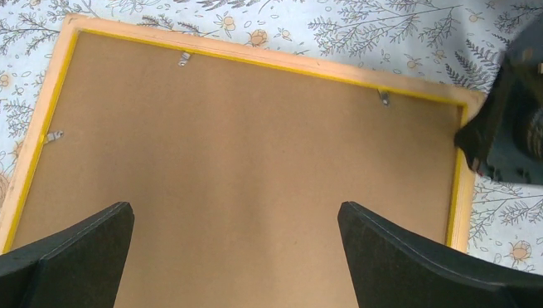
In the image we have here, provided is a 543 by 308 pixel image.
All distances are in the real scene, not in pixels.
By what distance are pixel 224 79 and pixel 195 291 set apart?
215 millimetres

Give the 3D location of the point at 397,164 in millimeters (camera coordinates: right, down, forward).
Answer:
(125, 11, 367)

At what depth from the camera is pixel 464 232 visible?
35.8 centimetres

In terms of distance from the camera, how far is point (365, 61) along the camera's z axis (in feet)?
1.273

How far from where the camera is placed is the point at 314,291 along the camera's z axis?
0.339 metres

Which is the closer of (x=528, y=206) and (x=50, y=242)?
(x=50, y=242)

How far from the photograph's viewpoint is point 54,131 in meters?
0.354

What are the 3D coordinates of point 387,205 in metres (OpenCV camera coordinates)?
(0.113, 0.051, 0.358)

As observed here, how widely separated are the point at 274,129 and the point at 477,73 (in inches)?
8.77

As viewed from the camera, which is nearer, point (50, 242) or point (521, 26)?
point (50, 242)

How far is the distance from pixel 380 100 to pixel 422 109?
0.043m

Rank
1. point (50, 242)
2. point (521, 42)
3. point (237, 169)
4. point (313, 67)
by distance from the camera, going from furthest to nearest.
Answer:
1. point (313, 67)
2. point (237, 169)
3. point (521, 42)
4. point (50, 242)

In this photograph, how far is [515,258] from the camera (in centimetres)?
35.6

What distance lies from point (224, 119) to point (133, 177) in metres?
0.109

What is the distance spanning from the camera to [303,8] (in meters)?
0.396

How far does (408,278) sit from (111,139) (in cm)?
33.5

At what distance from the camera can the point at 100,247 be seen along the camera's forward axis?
4.26 inches

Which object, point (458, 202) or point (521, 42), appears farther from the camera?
point (458, 202)

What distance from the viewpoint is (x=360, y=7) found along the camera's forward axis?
0.400 meters

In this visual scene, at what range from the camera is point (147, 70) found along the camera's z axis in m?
0.372

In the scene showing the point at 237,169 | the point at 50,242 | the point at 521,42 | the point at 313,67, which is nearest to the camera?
the point at 50,242

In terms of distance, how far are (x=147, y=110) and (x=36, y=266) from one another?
0.308 m

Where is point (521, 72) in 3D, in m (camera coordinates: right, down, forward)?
(0.109, -0.035, 0.164)
